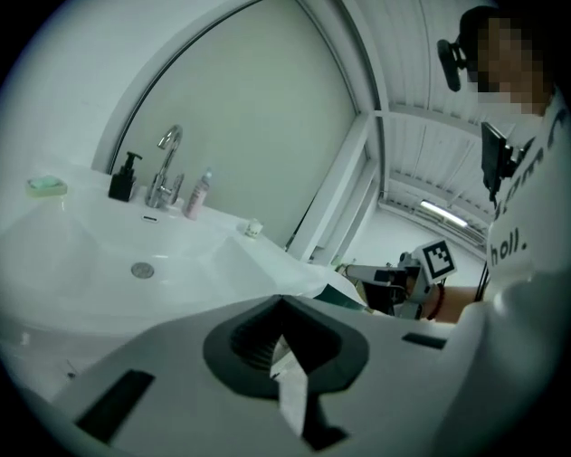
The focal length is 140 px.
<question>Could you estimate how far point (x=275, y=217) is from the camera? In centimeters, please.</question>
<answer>I'd estimate 121.1 cm.</answer>
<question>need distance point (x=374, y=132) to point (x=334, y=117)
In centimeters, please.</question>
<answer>About 97.0 cm, straight-line.</answer>
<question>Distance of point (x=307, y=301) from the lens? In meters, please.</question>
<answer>That's 0.096 m.</answer>
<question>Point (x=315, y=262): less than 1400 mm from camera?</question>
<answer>Nope</answer>
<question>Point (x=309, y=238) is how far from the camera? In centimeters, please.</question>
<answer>Roughly 148.4 cm.</answer>
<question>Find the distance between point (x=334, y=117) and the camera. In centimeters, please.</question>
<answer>Depth: 112.8 cm.</answer>
